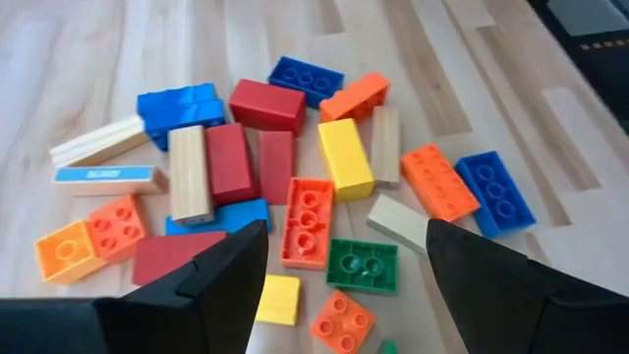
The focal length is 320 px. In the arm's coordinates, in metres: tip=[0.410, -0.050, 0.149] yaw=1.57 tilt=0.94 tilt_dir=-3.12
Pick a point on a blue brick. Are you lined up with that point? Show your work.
Blue brick: pixel (234, 215)
Spot straight below the gripper: (338, 306)
Error right in the picture ~ -0.076 m
Error up in the picture ~ 0.065 m
Picture right, in the arm's axes = (cos(yaw), sin(yaw)) = (cos(1.57), sin(1.57)) = (0.001, 1.000)
Picture up, in the arm's axes = (-sin(yaw), cos(yaw)) = (-1.000, 0.001)
Move = error right * picture right + error up * picture up = -0.076 * (0.001, 1.000) + 0.065 * (-1.000, 0.001) = (-0.065, -0.076) m
New position = tip + move = (0.410, -0.050) + (-0.065, -0.076) = (0.345, -0.126) m
Distance to move = sqrt((-0.065)**2 + (-0.076)**2) = 0.100 m
Lined up (within 0.02 m)? 0.100 >= 0.02, so no
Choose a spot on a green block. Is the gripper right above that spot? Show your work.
Green block: pixel (364, 261)
Spot straight below the gripper: (338, 306)
Error right in the picture ~ 0.019 m
Error up in the picture ~ 0.031 m
Picture right, in the arm's axes = (cos(yaw), sin(yaw)) = (cos(1.57), sin(1.57)) = (0.001, 1.000)
Picture up, in the arm's axes = (-sin(yaw), cos(yaw)) = (-1.000, 0.001)
Move = error right * picture right + error up * picture up = 0.019 * (0.001, 1.000) + 0.031 * (-1.000, 0.001) = (-0.031, 0.019) m
New position = tip + move = (0.410, -0.050) + (-0.031, 0.019) = (0.379, -0.031) m
Distance to move = sqrt((-0.031)**2 + 0.019**2) = 0.036 m
Lined up (within 0.02 m)? 0.036 >= 0.02, so no
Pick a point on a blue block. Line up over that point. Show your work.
Blue block: pixel (503, 216)
Spot straight below the gripper: (338, 306)
Error right in the picture ~ 0.124 m
Error up in the picture ~ 0.062 m
Picture right, in the arm's axes = (cos(yaw), sin(yaw)) = (cos(1.57), sin(1.57)) = (0.001, 1.000)
Picture up, in the arm's axes = (-sin(yaw), cos(yaw)) = (-1.000, 0.001)
Move = error right * picture right + error up * picture up = 0.124 * (0.001, 1.000) + 0.062 * (-1.000, 0.001) = (-0.062, 0.124) m
New position = tip + move = (0.410, -0.050) + (-0.062, 0.124) = (0.348, 0.074) m
Distance to move = sqrt((-0.062)**2 + 0.124**2) = 0.139 m
Lined up before moving (within 0.02 m)? 0.139 >= 0.02, so no
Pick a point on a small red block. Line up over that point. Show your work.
Small red block: pixel (267, 106)
Spot straight below the gripper: (338, 306)
Error right in the picture ~ -0.054 m
Error up in the picture ~ 0.154 m
Picture right, in the arm's axes = (cos(yaw), sin(yaw)) = (cos(1.57), sin(1.57)) = (0.001, 1.000)
Picture up, in the arm's axes = (-sin(yaw), cos(yaw)) = (-1.000, 0.001)
Move = error right * picture right + error up * picture up = -0.054 * (0.001, 1.000) + 0.154 * (-1.000, 0.001) = (-0.154, -0.054) m
New position = tip + move = (0.410, -0.050) + (-0.154, -0.054) = (0.256, -0.104) m
Distance to move = sqrt((-0.154)**2 + (-0.054)**2) = 0.163 m
Lined up before moving (within 0.02 m)? 0.163 >= 0.02, so no
